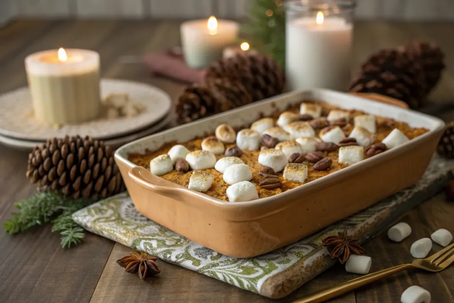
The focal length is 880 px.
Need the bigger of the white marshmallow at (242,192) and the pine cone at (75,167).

pine cone

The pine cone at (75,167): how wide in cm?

5.3

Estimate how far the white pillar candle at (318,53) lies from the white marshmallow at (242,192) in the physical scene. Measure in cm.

37.9

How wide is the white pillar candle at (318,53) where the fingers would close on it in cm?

7.3

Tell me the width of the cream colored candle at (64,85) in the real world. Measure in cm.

7.6

